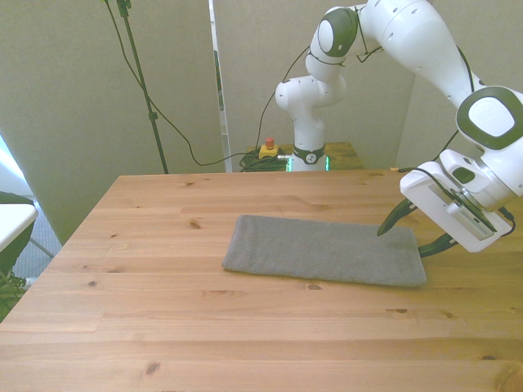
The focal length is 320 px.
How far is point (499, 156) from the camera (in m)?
0.501
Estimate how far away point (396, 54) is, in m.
0.645
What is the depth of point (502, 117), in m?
0.488
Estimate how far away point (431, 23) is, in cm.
59.0
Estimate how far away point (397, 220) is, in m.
0.605
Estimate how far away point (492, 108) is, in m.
0.500
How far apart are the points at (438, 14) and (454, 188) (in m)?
0.338
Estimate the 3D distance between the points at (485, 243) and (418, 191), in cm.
16.0
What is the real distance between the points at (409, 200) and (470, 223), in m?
0.110
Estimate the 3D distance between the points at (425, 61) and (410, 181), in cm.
26.0
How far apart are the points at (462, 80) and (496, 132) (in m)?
0.202
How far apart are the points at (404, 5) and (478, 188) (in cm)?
37.8
